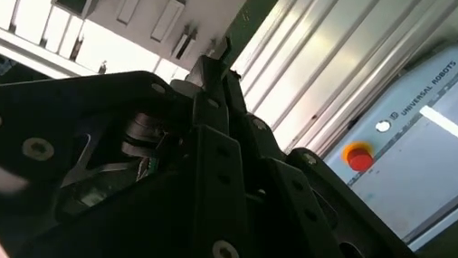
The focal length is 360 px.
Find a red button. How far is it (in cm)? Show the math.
Pixel: (360, 161)
Opposite edges: (350, 150), (368, 168)
Size in pixels = sqrt((368 - 350)**2 + (168 - 150)**2) = 25 px
Physical size ~ 3.1 cm
Distance = focal length * physical size / size in pixels = 360 * 3.1 / 25 = 44.6 cm
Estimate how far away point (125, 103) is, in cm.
10.4
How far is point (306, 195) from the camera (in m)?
0.093
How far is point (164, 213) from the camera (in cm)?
7.6
